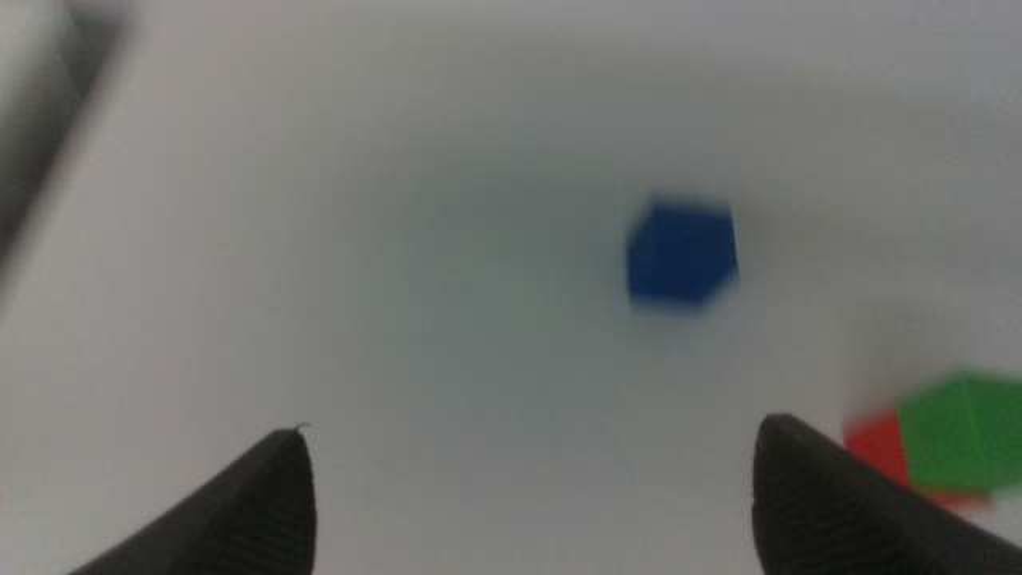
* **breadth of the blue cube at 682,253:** 2.7 inches
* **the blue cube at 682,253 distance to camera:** 16.9 inches
